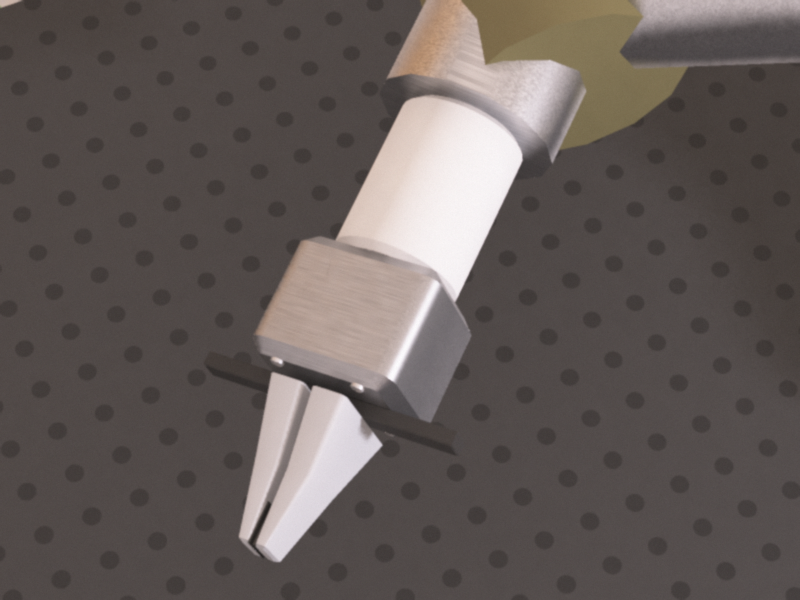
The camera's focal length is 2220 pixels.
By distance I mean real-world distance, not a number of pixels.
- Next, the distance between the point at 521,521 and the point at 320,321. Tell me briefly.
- Just about 17.9 cm.
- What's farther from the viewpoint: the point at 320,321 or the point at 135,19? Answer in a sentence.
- The point at 135,19 is deeper.
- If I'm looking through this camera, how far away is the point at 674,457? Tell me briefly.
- Roughly 95.0 cm.
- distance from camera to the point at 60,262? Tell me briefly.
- About 98.8 cm.
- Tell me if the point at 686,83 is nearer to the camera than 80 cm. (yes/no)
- no
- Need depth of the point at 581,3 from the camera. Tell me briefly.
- 81.4 cm, roughly.
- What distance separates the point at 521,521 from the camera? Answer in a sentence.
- The depth is 93.5 cm.
